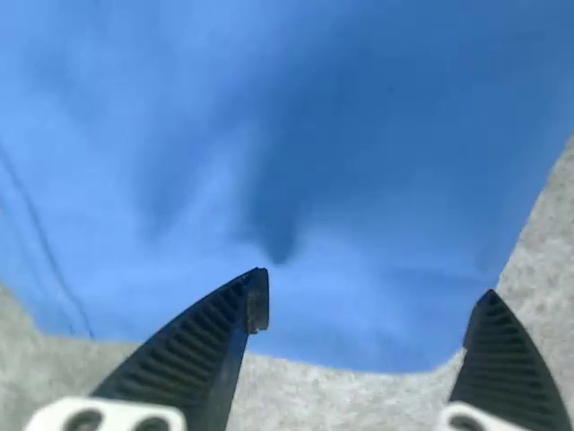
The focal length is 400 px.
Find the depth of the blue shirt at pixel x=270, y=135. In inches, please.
Looks like 5.2 in.
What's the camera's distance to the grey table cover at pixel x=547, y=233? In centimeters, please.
The camera is 15.8 cm from the grey table cover at pixel x=547, y=233.
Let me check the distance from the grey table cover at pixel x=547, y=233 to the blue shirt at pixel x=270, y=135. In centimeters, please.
~11.4 cm
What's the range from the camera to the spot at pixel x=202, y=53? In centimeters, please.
12.1 cm from the camera.
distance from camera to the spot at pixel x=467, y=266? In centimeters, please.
It's about 15.3 cm away.
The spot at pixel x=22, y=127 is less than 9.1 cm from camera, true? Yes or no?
no
